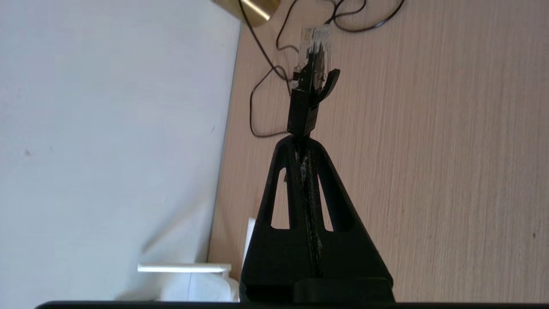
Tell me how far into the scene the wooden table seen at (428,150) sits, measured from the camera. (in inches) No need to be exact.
15 in.
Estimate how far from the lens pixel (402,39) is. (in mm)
418 mm.
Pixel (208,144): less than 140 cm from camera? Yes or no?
Yes.
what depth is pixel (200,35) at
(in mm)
586 mm.
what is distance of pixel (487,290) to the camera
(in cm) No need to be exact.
32 cm.
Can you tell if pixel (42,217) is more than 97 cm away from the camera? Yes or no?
No.
